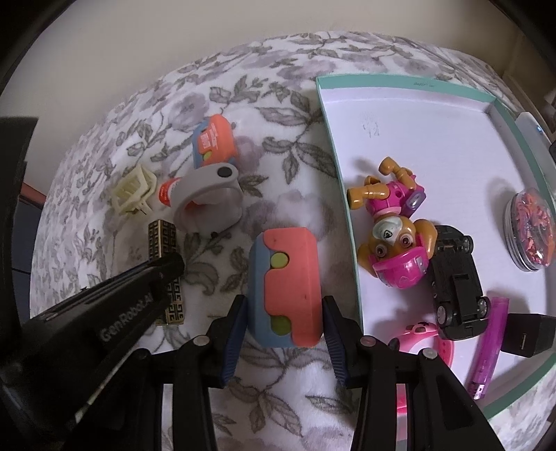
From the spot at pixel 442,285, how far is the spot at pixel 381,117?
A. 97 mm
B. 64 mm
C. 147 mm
C
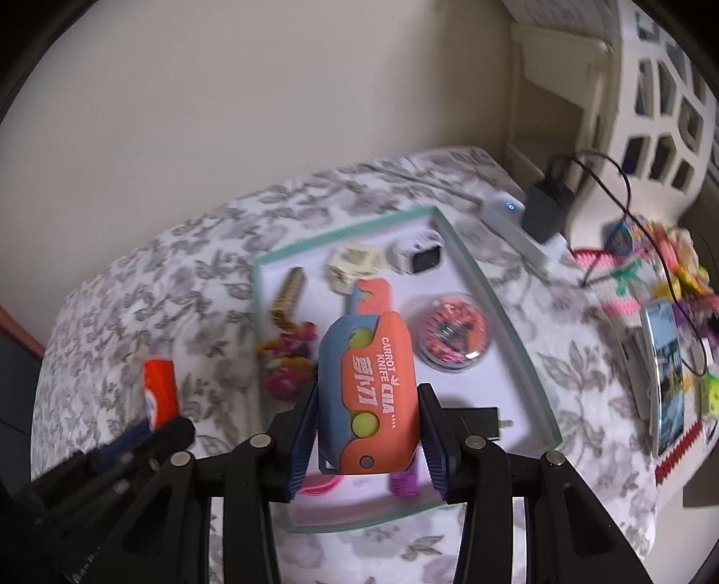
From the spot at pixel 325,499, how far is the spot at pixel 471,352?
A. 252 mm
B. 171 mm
B
